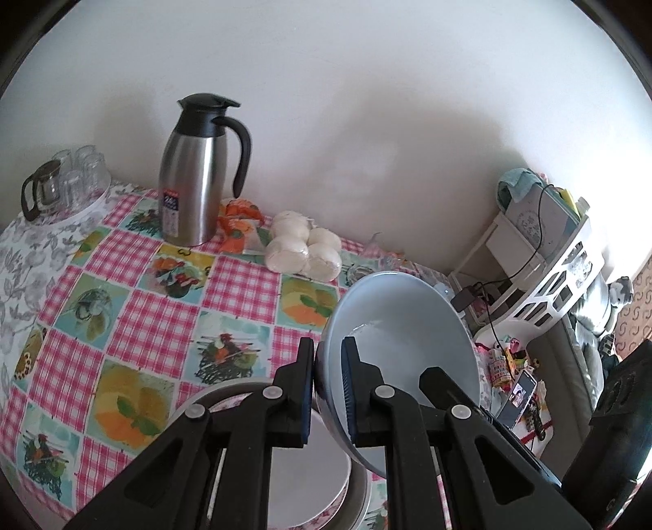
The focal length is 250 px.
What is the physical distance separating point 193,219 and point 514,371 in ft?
2.892

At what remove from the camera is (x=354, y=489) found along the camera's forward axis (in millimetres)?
212

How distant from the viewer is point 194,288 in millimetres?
379

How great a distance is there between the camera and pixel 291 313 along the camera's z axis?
426 millimetres

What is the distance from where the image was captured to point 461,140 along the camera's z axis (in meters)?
0.496

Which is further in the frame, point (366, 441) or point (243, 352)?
point (243, 352)

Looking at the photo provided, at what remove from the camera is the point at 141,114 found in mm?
374

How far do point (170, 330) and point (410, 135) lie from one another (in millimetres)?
626

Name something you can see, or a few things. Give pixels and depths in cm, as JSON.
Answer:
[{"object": "white bowl", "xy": [310, 481], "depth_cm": 15.6}, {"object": "grey metal dish", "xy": [228, 394], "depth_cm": 24.5}, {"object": "steel jug", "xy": [194, 179], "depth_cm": 34.6}, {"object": "orange packet", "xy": [238, 226], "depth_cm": 45.6}, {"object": "phone", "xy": [520, 398], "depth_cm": 40.5}, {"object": "table", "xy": [122, 310], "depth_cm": 29.1}]

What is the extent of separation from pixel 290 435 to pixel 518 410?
62.7 centimetres

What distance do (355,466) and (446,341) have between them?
202 millimetres

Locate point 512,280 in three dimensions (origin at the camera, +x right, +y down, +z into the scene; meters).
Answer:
(0.527, 0.002, 0.559)

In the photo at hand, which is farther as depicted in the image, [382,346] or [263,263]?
[263,263]

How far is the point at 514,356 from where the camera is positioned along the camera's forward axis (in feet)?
2.054

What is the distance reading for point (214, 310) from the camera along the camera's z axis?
0.368 m

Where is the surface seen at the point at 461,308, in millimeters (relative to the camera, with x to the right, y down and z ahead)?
(356, 75, 583)

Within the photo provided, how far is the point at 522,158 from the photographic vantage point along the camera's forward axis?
0.509 metres

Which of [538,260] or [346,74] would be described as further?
[538,260]
